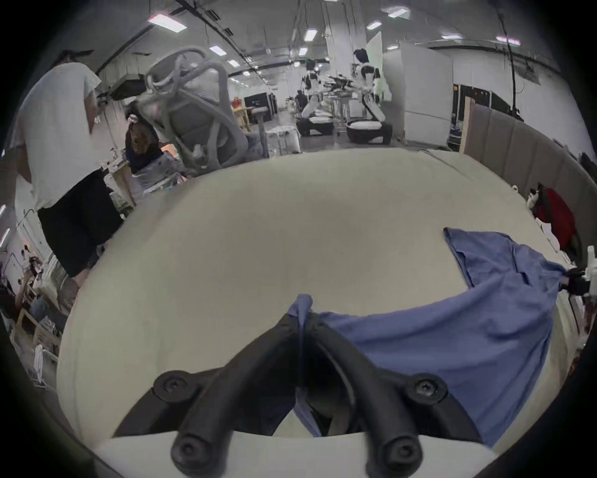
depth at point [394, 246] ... 30.2 cm
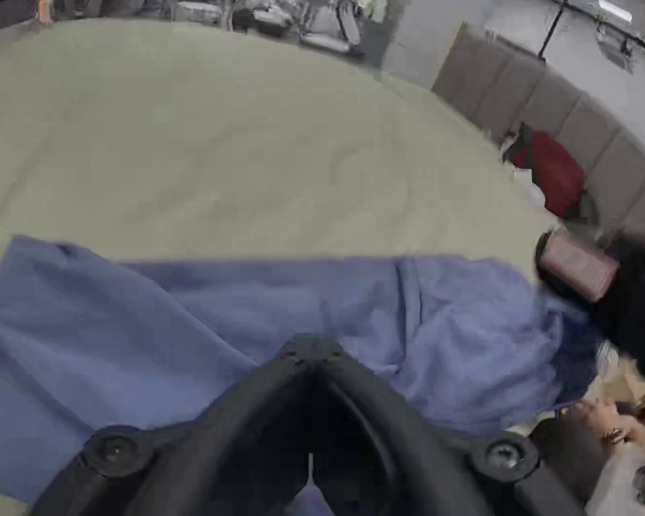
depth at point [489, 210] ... 42.5 cm
